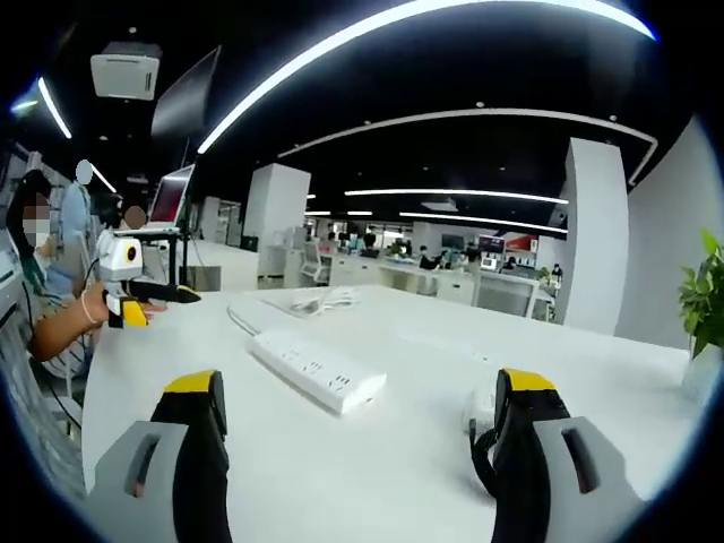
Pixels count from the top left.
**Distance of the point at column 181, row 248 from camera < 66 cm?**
no

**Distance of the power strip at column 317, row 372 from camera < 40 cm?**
yes

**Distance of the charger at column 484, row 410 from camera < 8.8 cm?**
no

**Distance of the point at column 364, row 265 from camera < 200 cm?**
no

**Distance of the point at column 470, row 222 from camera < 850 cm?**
yes

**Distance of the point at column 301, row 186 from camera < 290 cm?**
no

